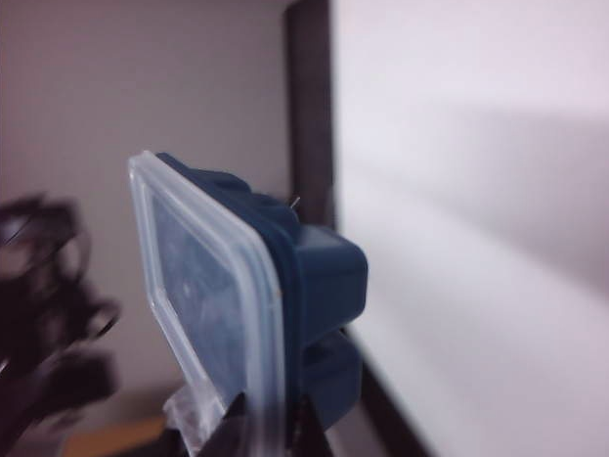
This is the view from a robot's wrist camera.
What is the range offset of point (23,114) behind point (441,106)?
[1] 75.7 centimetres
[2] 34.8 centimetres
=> 1
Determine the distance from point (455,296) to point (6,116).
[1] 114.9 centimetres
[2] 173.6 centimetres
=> 1
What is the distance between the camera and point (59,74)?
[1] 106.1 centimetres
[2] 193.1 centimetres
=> 1
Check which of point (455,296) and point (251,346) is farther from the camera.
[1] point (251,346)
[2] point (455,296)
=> 2
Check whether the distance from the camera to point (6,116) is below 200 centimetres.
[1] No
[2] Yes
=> 2
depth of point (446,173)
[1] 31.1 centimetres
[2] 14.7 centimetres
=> 1
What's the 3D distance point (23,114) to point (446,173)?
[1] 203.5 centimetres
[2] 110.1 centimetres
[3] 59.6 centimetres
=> 2
